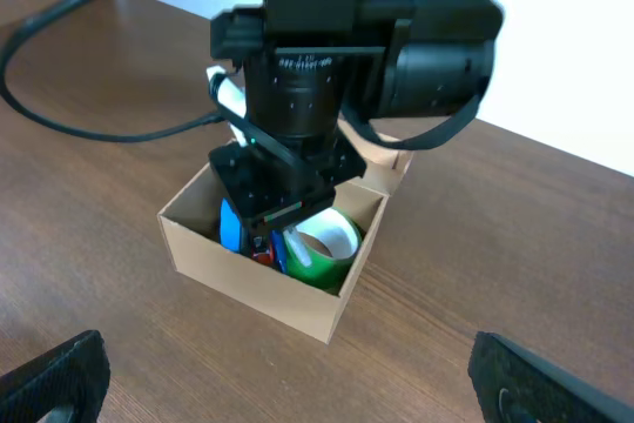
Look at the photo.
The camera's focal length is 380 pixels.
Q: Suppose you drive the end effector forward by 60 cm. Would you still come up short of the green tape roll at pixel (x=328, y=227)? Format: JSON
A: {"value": false}
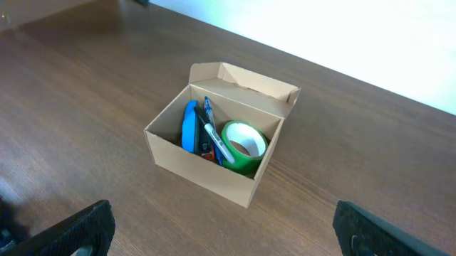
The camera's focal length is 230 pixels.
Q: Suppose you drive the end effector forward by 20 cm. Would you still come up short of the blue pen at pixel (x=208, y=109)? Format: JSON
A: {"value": true}
